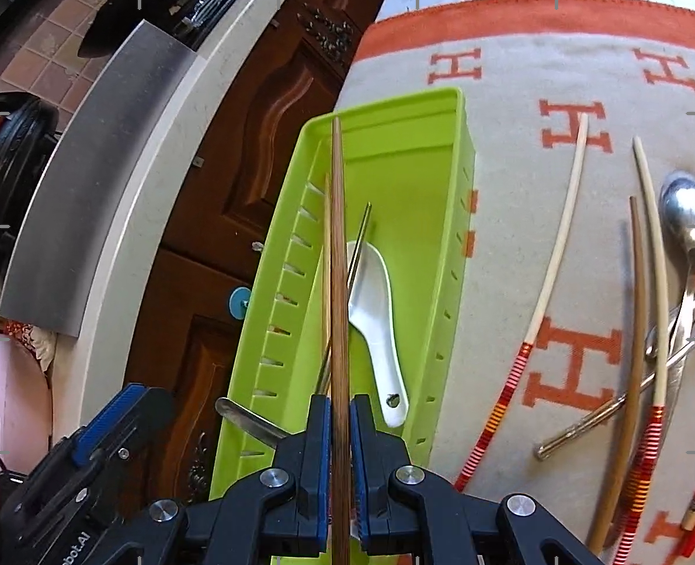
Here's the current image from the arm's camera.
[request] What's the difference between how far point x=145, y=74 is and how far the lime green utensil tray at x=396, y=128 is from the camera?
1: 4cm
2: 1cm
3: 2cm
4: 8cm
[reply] 4
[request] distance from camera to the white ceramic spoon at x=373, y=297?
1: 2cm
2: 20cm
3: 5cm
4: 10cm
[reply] 2
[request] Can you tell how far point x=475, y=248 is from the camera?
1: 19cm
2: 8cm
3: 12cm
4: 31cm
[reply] 1
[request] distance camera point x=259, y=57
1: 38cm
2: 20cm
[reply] 1
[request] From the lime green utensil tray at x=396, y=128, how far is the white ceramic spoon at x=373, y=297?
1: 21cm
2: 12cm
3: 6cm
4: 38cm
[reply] 2
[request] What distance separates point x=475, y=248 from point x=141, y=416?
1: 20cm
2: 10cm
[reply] 1
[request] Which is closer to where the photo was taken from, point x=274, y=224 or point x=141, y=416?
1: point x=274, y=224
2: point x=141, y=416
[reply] 2
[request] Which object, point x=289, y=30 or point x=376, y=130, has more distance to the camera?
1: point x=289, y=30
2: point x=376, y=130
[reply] 1
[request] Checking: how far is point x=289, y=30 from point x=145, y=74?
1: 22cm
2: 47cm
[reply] 1
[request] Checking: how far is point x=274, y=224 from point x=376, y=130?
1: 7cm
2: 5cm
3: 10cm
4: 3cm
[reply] 3
